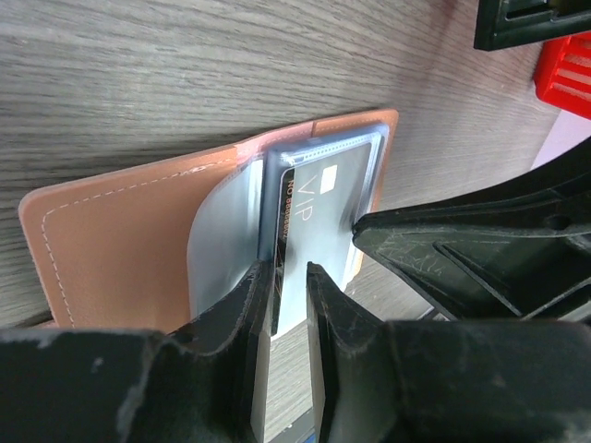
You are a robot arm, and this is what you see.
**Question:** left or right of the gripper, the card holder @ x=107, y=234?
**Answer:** left

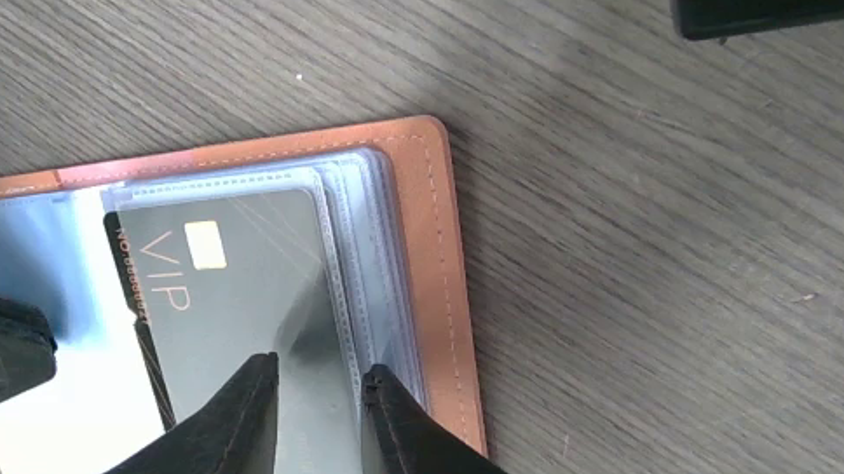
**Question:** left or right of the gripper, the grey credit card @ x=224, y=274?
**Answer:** left

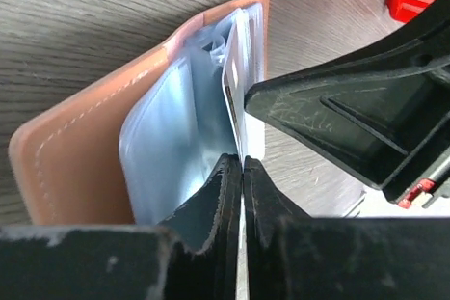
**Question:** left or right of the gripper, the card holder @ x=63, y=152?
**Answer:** left

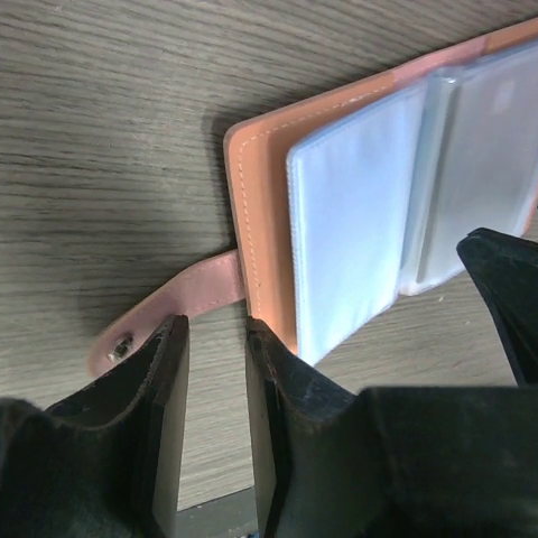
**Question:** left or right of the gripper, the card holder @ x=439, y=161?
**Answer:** right

